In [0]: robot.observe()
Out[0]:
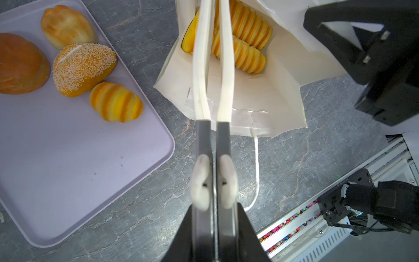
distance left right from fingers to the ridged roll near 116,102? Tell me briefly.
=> Best guess: 16.6 cm left.
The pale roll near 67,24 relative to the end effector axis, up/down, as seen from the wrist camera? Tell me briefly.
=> Approximately 12.5 cm up.
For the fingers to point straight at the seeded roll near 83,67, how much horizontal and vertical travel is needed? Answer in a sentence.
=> Shift it 21.7 cm left and 6.2 cm up.
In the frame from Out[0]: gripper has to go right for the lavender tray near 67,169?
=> no
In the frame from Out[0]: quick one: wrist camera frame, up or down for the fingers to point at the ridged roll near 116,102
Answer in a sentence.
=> Go up.
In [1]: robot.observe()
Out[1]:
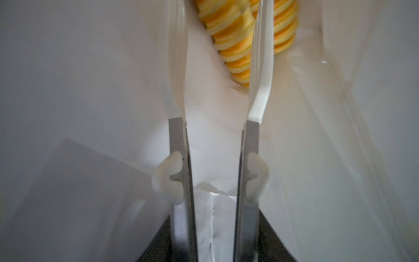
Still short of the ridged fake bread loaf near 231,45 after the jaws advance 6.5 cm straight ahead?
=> yes
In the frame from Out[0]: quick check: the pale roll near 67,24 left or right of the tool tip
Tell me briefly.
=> My answer: left.
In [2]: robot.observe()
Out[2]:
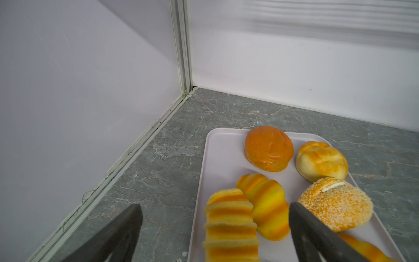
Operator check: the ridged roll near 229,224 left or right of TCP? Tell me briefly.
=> Hmm, right.
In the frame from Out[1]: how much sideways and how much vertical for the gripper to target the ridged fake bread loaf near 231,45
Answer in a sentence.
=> Shift 2.6 cm right and 9.3 cm up.
